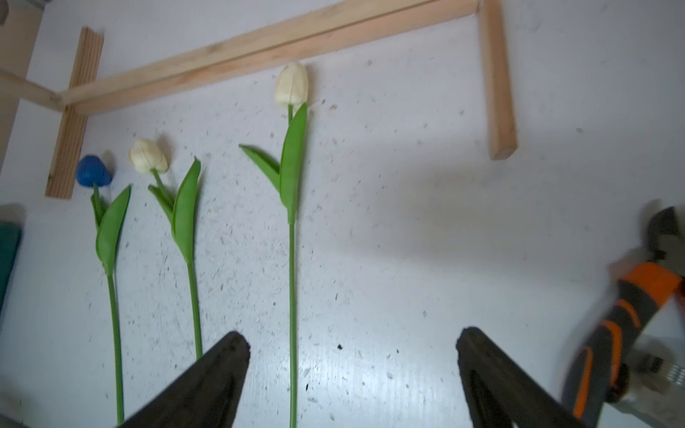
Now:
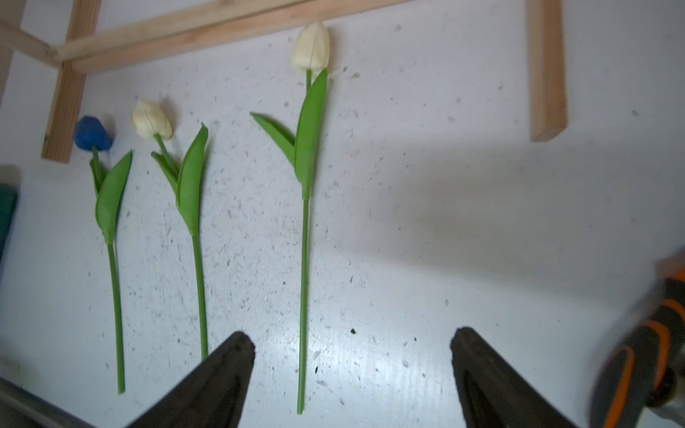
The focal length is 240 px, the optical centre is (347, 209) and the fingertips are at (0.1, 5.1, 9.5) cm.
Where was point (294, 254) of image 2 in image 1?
[282, 276]
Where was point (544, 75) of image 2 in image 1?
[496, 102]
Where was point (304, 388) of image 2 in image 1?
[296, 406]
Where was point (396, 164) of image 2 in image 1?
[373, 186]
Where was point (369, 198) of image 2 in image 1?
[350, 219]
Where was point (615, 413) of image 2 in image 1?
[579, 410]
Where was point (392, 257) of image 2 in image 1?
[374, 272]
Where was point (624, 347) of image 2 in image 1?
[585, 347]
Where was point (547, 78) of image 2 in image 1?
[498, 104]
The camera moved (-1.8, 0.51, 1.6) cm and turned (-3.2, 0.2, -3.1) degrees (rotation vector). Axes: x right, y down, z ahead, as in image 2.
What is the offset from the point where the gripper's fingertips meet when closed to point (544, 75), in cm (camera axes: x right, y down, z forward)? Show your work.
Same point in image 1: (496, 102)
Lens distortion: small
Without the rotation = (496, 102) rotated by (3.2, -0.2, 3.1) degrees = (505, 94)
Disparity in x = 505 − 544 = -39 px
Pixels from centre = 505 − 347 = 158 px
Depth = (focal length × move right − pixels from centre × move ahead) ÷ disparity = (240 × (-1.8) − 158 × 1.6) ÷ (-39) = (-432 − 252.8) ÷ (-39) = -684.8 ÷ (-39) = 17.6 cm
Right of the camera ≈ 14.5 cm
Down from the camera ≈ -9.2 cm
Offset = (right, down, depth) − fingertips = (14.5, -9.2, 17.6) − (0.1, 5.1, 9.5) = (14.4, -14.3, 8.1) cm
Between the fingers? no
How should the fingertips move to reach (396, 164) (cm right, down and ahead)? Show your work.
Same point in image 1: (373, 186)
Lens distortion: small
Without the rotation = (373, 186) rotated by (3.2, -0.2, 3.1) degrees = (374, 174)
Disparity in x = 374 − 396 = -22 px
Pixels from centre = 374 − 347 = 27 px
Depth = (focal length × move right − pixels from centre × move ahead) ÷ disparity = (240 × (-1.8) − 27 × 1.6) ÷ (-22) = (-432 − 43.2) ÷ (-22) = -475.2 ÷ (-22) = 21.6 cm
Right of the camera ≈ 4.4 cm
Down from the camera ≈ -3.8 cm
Offset = (right, down, depth) − fingertips = (4.4, -3.8, 21.6) − (0.1, 5.1, 9.5) = (4.3, -8.9, 12.1) cm
Between the fingers? no
